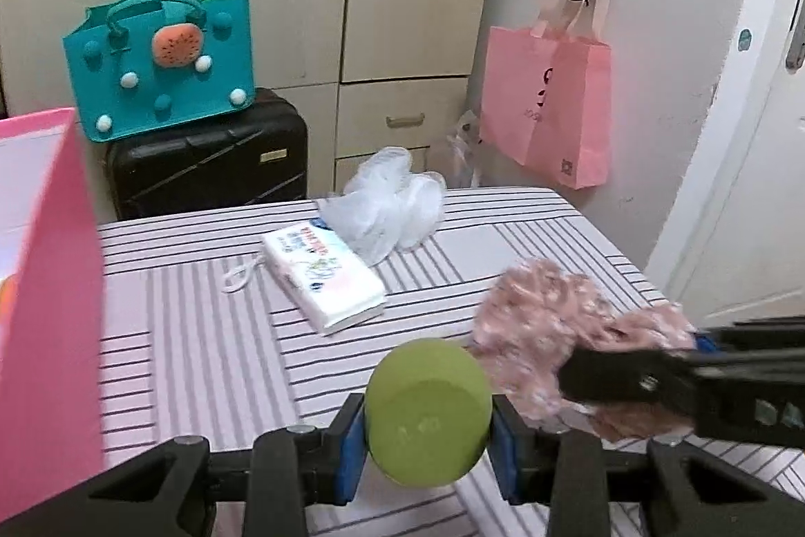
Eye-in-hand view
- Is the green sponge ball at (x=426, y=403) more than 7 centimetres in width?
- no
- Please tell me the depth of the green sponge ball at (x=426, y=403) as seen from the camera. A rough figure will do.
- ~13 centimetres
